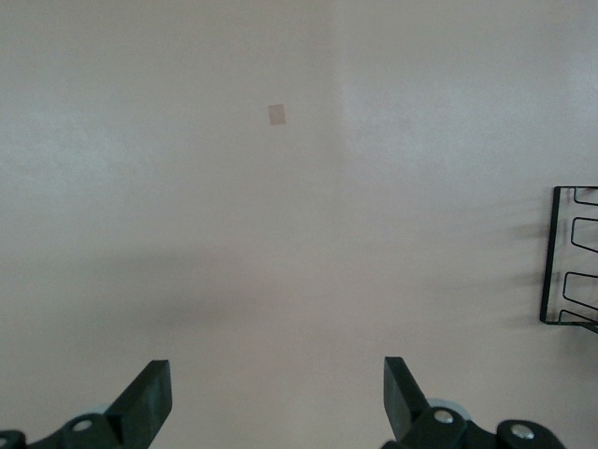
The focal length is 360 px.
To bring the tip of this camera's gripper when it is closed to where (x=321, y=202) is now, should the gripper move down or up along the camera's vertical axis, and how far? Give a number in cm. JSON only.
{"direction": "up", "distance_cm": 10.3}

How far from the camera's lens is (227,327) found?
58.7cm

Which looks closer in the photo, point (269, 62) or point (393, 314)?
point (269, 62)

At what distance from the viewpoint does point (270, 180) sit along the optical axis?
559mm

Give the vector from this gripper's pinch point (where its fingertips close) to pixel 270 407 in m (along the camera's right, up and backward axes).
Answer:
(-0.043, -0.238, -0.441)

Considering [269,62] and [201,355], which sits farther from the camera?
[201,355]

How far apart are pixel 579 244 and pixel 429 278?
25.0cm

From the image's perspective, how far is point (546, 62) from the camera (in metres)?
0.55

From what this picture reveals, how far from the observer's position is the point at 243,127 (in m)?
0.55

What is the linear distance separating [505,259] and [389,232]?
0.646 ft

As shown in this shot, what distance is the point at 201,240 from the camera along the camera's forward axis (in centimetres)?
56.8

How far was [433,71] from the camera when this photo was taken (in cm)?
54.5

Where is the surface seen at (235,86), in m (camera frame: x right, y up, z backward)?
(-0.099, 0.213, -0.541)

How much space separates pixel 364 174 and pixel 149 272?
14.65 inches

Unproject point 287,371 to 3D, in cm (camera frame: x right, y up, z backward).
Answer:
(-2.4, -23.7, -59.9)

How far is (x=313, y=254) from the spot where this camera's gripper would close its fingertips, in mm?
413

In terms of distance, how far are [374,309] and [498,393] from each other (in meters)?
0.27

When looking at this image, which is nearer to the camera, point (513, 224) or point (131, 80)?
point (131, 80)

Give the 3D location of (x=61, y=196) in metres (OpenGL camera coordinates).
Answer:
(-0.372, 0.049, -0.554)

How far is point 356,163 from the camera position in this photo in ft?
1.84

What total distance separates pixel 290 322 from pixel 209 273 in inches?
5.95

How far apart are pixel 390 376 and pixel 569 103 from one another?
2.027 feet

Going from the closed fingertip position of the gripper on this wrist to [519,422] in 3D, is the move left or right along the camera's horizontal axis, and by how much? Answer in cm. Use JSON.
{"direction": "right", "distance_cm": 7.1}

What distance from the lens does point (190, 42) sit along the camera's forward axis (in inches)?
20.90

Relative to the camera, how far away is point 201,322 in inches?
23.02
